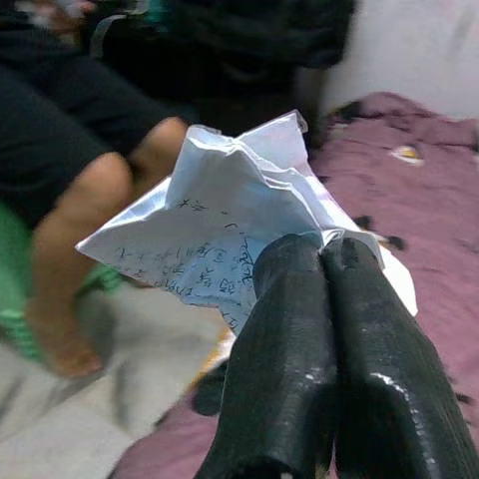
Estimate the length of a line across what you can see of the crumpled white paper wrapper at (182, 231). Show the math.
Physical size ~ 6.9 cm
Edges: (78, 243), (346, 213)
Apparent size = sqrt((346 - 78)**2 + (243 - 213)**2) = 270 px
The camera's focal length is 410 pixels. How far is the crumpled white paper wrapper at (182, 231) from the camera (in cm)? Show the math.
Distance from the camera = focal length * physical size / apparent size = 410 * 6.9 / 270 = 10.5 cm
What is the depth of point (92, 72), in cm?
86.9
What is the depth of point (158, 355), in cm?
99.7
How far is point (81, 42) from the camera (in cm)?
92.0
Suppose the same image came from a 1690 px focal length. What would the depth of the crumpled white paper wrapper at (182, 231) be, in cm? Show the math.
Distance from the camera = focal length * physical size / apparent size = 1690 * 6.9 / 270 = 43.2 cm
